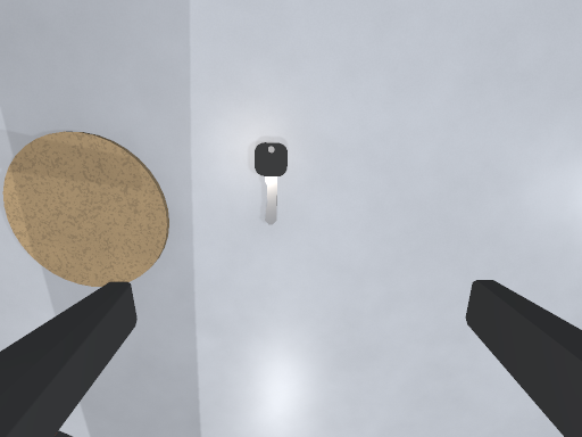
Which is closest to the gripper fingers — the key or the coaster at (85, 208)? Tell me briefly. Looks like the key.
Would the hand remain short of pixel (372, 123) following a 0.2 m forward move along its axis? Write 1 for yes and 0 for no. 0
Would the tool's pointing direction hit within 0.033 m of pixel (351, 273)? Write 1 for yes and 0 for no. 0
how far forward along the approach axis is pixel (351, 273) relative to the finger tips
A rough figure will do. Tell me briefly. I'd say 0.10 m.
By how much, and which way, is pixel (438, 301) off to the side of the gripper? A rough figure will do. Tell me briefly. That's 0.10 m to the right.
